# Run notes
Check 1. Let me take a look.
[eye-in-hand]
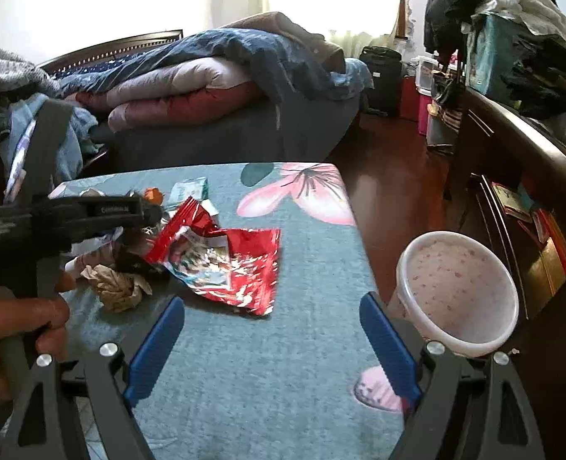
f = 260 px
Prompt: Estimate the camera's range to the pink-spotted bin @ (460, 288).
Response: 40.4 cm

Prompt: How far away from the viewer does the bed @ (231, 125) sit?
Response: 56.0 cm

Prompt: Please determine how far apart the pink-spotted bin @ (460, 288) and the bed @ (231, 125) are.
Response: 61.0 cm

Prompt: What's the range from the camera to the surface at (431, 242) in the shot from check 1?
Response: 38.1 cm

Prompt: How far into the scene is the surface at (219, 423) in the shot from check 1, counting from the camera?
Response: 12.7 cm

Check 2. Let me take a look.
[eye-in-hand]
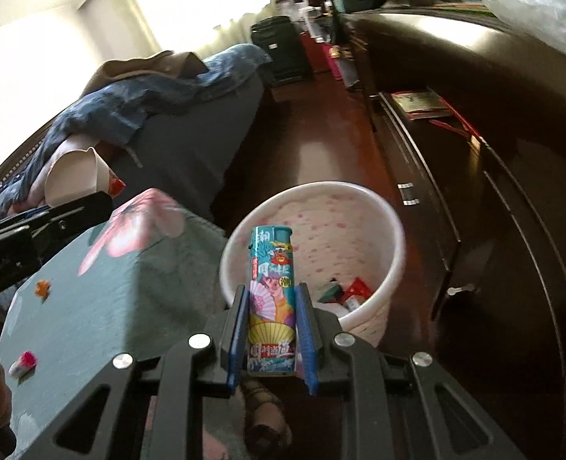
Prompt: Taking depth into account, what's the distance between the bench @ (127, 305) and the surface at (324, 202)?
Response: 29.2 cm

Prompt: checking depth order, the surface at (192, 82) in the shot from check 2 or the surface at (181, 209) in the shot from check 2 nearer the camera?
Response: The surface at (181, 209) in the shot from check 2

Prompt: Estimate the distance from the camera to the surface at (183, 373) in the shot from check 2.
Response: 6.0 cm

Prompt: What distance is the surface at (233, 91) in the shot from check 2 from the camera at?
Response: 121.6 cm

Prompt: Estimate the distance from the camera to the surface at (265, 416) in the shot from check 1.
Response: 13.1 cm

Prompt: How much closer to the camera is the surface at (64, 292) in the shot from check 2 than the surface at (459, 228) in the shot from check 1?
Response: 58.3 cm

